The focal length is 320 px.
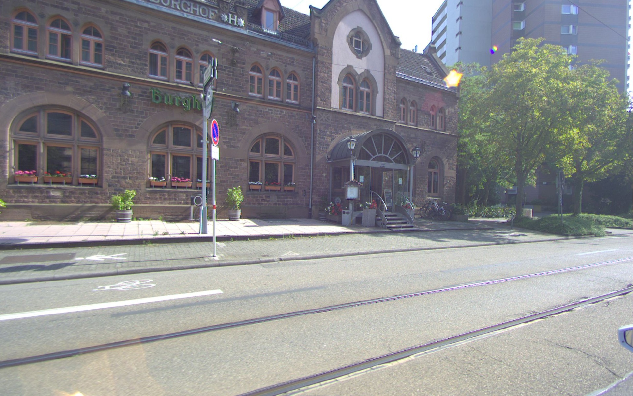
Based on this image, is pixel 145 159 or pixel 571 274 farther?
pixel 145 159

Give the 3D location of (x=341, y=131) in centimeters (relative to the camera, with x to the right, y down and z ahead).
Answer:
(115, -338, 1654)

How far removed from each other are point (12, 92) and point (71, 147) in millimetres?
2194

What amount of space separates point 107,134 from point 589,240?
20172mm

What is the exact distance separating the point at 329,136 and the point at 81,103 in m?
10.1

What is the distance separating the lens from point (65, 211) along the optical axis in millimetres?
11329

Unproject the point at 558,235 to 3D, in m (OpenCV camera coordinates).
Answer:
(11.47, 1.62, 15.55)

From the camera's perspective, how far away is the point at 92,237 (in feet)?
28.4

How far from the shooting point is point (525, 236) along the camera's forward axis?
14594mm

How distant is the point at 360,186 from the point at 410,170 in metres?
6.14

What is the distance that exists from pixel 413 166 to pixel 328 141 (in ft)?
21.3

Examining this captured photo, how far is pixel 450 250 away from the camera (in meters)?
10.3

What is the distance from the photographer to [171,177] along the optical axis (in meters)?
13.4

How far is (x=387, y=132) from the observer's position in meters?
15.3

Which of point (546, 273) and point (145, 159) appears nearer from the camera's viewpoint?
point (546, 273)

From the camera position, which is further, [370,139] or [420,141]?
[420,141]

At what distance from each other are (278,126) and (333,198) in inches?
172

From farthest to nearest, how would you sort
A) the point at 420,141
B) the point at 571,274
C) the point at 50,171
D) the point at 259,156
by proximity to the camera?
1. the point at 420,141
2. the point at 259,156
3. the point at 50,171
4. the point at 571,274

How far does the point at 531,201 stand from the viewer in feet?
147

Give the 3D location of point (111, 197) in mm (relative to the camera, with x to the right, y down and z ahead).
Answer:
(-7555, -87, 11832)

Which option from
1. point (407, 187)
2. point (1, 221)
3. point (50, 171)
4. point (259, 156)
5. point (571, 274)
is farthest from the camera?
point (407, 187)

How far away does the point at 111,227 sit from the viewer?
10.4m

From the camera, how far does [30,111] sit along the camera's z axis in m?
11.0
